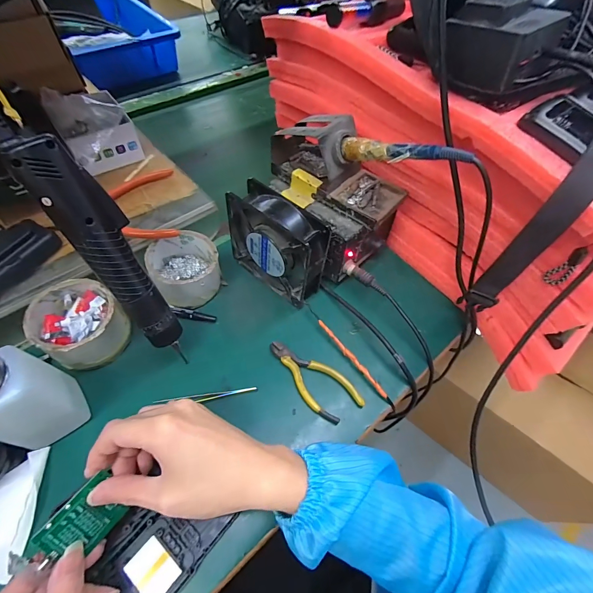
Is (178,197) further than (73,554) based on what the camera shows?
Yes

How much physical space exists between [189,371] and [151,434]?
0.129 meters

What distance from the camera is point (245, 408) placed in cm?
33.8

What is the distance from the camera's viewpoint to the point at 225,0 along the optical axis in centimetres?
76.6

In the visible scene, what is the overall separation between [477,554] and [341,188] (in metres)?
0.371

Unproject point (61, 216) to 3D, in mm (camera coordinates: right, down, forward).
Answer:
(-174, -59, 242)

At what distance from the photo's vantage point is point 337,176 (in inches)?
14.91

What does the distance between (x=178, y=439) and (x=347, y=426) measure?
179mm

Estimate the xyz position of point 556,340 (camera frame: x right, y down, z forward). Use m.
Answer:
(0.305, 0.051, 0.385)

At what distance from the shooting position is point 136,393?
34.9cm

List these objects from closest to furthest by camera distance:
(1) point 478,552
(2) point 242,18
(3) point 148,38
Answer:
(1) point 478,552 → (3) point 148,38 → (2) point 242,18

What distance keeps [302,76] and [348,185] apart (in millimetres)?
227

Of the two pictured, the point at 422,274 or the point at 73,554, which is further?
the point at 422,274

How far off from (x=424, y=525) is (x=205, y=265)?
34.3cm

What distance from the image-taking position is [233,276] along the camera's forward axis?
0.437 metres

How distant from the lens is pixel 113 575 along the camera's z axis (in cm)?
26.2

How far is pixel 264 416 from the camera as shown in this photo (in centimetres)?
34.0

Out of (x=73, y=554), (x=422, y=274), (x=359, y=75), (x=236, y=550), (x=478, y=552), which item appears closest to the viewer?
(x=73, y=554)

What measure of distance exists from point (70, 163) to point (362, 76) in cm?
33.5

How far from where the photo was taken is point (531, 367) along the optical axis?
40.0cm

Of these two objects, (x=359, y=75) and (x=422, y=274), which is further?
(x=422, y=274)

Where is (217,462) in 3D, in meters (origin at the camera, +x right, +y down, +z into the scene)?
(-0.060, 0.125, 0.247)

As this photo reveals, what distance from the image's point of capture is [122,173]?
443 mm
